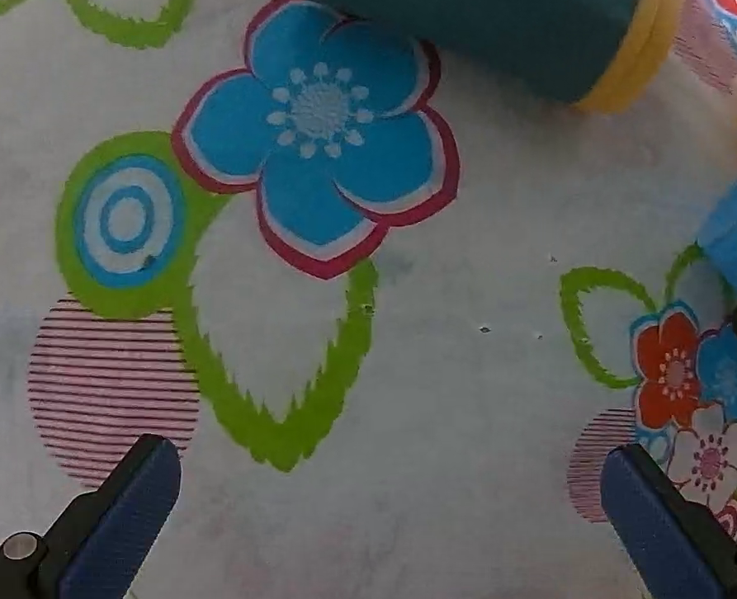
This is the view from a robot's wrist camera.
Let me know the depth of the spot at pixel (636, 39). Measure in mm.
106
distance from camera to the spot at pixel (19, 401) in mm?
130
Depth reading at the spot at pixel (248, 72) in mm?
147
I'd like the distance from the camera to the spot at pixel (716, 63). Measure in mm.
164
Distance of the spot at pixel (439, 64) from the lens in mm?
152
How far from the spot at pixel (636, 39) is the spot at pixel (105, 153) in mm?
158
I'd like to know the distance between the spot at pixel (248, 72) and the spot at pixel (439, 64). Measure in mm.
62
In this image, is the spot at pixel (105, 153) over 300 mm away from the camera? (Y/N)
N.
